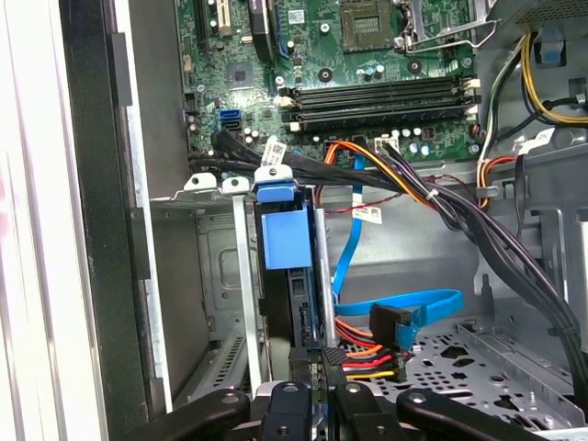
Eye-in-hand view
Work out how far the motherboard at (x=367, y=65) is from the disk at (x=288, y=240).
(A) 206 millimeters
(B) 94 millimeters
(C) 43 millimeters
A
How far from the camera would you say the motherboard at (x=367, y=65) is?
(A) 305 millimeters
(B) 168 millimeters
A
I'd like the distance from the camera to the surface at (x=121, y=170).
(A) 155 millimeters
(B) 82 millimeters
A
